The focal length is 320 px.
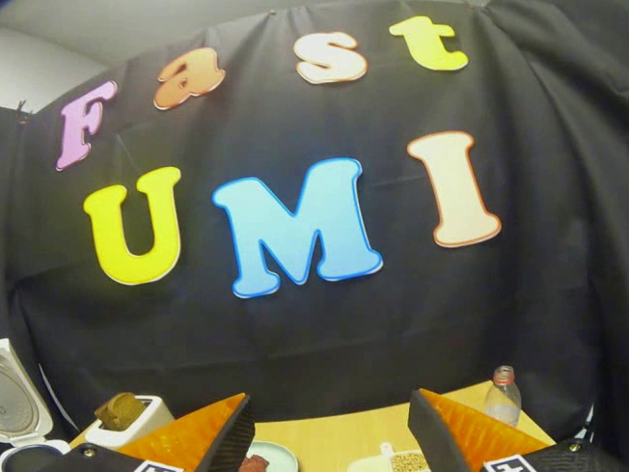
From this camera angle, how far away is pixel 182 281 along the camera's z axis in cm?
67.8

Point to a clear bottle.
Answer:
[504,396]

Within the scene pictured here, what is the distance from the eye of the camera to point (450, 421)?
0.302 feet

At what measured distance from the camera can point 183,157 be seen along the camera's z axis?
703 millimetres

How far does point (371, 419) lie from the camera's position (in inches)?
21.30

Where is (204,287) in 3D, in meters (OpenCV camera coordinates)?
(-0.258, 0.130, 0.676)

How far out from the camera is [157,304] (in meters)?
0.67

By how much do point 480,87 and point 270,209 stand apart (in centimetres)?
70.1

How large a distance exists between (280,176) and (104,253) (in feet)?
1.68

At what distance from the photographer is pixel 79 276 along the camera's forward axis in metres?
0.67

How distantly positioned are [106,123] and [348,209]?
0.78m

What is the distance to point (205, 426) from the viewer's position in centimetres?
9.5

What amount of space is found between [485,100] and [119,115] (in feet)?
3.43

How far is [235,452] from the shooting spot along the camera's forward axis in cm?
9.3

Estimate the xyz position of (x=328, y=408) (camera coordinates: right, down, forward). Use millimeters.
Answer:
(30, 467, 633)

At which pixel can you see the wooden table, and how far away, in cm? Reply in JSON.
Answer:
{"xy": [335, 439], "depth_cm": 49.2}
